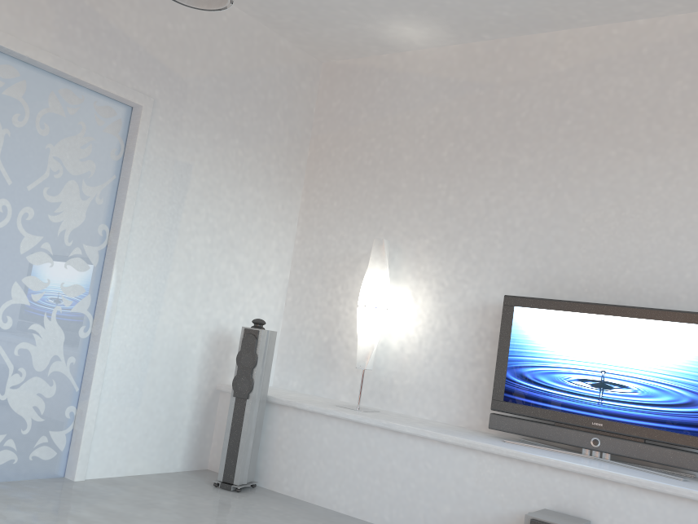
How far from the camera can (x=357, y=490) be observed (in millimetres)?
4742

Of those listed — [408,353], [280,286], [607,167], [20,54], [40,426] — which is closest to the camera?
[20,54]

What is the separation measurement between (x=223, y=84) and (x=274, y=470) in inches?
113

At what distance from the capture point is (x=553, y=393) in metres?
4.48

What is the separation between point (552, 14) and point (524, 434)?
2.80 metres

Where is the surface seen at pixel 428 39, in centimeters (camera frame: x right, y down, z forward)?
(62, -172, 557)

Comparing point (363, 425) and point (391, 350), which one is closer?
point (363, 425)

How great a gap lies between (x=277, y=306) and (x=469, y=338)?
5.72ft

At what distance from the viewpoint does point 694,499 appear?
3.59m

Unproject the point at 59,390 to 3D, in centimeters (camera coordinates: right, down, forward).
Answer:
(-183, 81, 456)

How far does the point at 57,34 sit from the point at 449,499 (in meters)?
3.66

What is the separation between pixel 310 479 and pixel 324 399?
28.6 inches

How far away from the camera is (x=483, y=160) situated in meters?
5.30

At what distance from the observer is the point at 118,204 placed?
479cm

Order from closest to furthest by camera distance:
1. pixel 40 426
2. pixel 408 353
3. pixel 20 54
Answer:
1. pixel 20 54
2. pixel 40 426
3. pixel 408 353

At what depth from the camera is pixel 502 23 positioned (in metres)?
5.13

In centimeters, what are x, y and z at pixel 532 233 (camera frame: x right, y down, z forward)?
(126, -20, 499)

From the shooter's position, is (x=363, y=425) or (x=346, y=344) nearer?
(x=363, y=425)

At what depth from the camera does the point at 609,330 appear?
4.35m

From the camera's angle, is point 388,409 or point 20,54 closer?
point 20,54

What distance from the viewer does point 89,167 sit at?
465 centimetres

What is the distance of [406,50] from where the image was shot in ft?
19.2

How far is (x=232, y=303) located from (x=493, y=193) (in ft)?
7.09
